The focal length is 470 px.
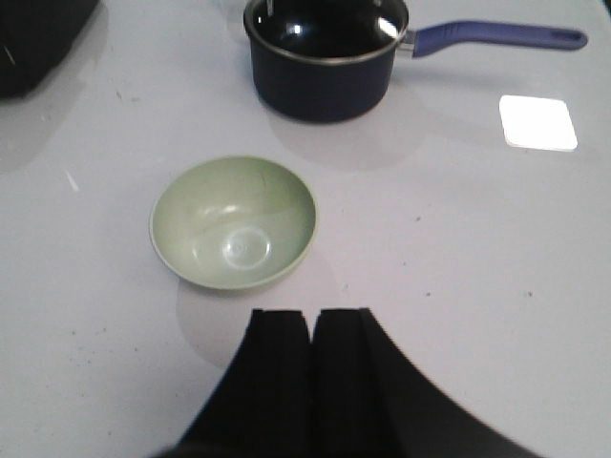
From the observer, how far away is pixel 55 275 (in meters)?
0.40

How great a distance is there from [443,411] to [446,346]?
32.3 centimetres

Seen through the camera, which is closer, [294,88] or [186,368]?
[186,368]

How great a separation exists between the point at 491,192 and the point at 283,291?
9.16 inches

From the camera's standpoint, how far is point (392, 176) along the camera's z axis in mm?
480

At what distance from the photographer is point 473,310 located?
39.7 centimetres

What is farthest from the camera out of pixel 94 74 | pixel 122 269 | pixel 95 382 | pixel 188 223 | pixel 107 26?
pixel 107 26

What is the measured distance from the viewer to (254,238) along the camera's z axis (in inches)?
17.14

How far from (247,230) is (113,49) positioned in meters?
0.32

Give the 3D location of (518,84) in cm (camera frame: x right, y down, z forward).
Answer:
(25.9, -16.0, 56.7)

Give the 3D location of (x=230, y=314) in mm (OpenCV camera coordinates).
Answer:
(-60, 80, 390)

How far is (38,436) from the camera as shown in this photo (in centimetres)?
33.4

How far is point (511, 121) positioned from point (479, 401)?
1.039 ft

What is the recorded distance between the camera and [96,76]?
556 mm

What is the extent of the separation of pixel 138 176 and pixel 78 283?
0.12m

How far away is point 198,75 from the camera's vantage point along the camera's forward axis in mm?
561

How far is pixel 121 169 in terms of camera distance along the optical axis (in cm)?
47.6

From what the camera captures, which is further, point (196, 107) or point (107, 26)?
point (107, 26)

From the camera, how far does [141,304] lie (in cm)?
39.2

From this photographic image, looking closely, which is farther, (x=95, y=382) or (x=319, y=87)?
(x=319, y=87)

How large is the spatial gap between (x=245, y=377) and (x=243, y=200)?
0.37 m

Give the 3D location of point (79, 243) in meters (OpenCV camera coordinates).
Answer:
(-0.199, 0.023, 0.423)

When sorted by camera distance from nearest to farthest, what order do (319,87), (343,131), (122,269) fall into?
(122,269), (319,87), (343,131)
